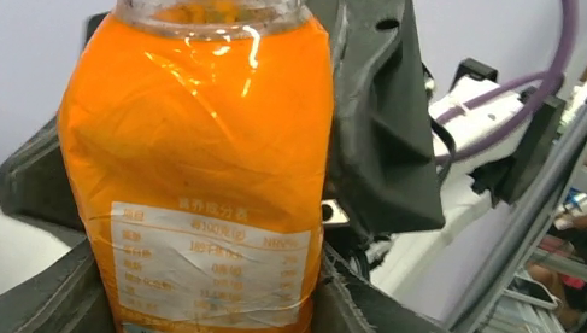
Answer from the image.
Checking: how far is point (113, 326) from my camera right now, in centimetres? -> 11.8cm
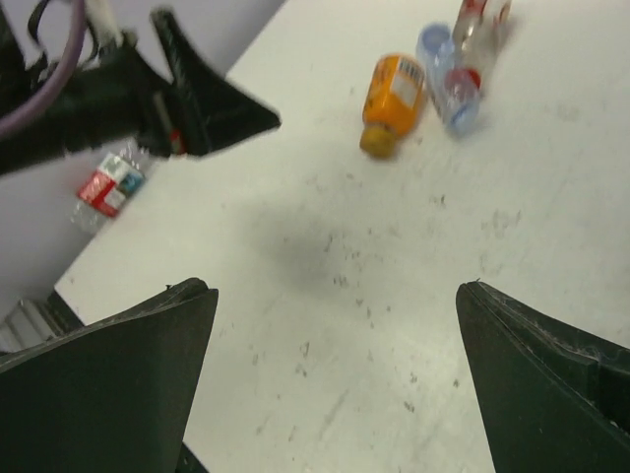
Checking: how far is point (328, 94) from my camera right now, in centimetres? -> 62.6cm
